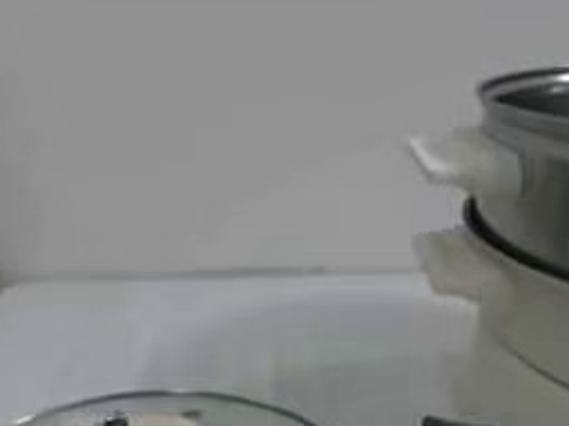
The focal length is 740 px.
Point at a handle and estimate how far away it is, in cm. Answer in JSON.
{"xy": [467, 161], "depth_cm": 36.7}
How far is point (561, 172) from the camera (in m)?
0.33
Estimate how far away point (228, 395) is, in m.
0.53
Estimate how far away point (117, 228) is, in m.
0.74
